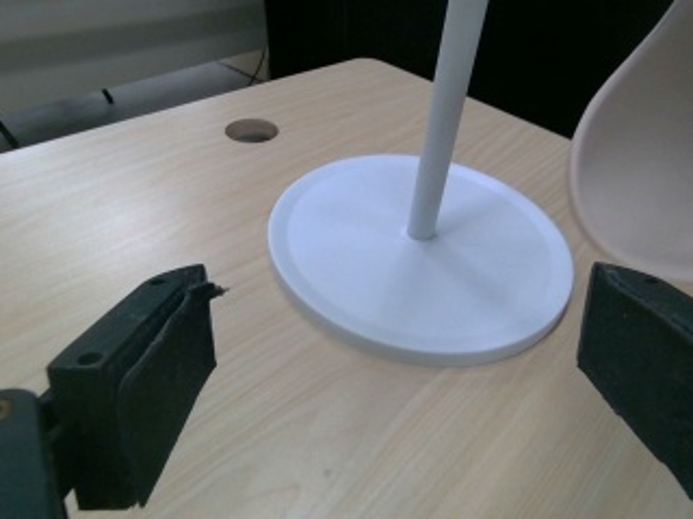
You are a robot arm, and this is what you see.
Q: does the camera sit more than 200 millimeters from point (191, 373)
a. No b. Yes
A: a
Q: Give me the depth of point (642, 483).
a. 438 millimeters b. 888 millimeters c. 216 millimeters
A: c
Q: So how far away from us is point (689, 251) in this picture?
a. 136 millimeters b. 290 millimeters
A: a
